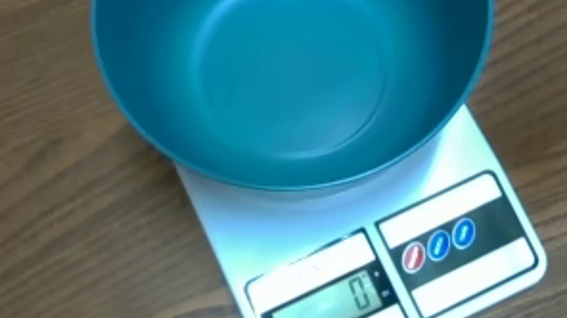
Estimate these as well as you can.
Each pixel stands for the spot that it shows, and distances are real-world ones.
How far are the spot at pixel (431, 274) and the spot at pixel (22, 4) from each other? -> 11.6 inches
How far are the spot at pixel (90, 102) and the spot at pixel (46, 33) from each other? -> 2.2 inches
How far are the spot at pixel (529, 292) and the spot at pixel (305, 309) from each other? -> 4.7 inches
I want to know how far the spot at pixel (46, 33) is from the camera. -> 15.3 inches
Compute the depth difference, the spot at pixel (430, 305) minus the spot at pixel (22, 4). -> -3.8 inches
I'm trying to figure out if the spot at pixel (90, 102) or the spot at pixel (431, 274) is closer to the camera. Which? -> the spot at pixel (431, 274)
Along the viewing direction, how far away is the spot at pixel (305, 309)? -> 11.9 inches
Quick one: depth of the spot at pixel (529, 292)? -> 12.5 inches
